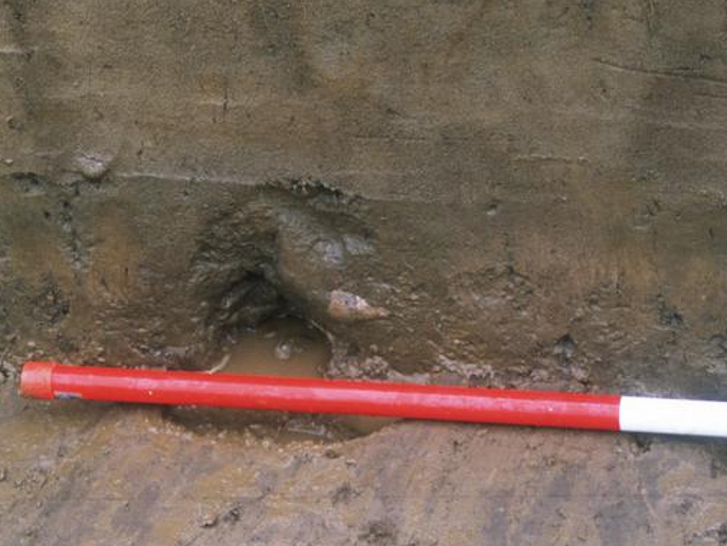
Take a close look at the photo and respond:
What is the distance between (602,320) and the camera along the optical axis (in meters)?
2.96

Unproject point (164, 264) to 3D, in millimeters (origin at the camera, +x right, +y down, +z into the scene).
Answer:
(-410, -18, 3021)

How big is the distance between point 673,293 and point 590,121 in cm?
39

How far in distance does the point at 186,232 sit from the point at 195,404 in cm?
35

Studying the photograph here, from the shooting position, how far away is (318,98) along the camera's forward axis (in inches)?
112

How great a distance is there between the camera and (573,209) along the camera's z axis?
2.88 metres

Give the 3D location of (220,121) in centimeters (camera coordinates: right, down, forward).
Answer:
(-28, -30, 288)

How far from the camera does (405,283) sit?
3000 millimetres

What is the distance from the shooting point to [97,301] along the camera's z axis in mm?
3066

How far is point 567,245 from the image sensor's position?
291 centimetres

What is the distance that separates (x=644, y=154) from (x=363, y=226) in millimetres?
568

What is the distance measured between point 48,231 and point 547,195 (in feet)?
3.35

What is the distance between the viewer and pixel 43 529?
111 inches

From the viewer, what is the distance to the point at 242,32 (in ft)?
9.16

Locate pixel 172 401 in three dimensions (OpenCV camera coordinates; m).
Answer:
(-0.39, 0.26, 2.97)

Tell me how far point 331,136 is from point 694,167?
0.70m

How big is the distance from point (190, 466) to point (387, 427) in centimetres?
40

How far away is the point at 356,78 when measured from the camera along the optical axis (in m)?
2.81
